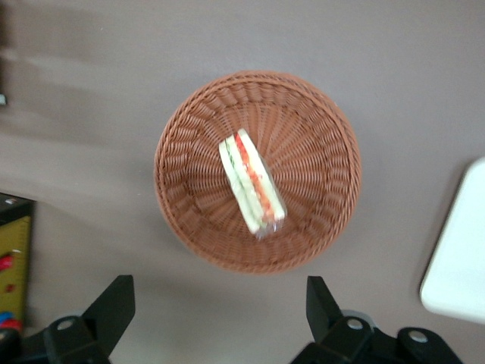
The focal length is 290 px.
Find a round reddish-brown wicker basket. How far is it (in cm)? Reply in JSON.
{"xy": [301, 134], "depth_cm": 44.2}
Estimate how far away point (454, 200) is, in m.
0.47
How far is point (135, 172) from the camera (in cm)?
47.8
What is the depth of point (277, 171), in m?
0.45
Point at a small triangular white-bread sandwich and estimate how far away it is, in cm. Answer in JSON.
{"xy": [261, 205], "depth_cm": 36.1}
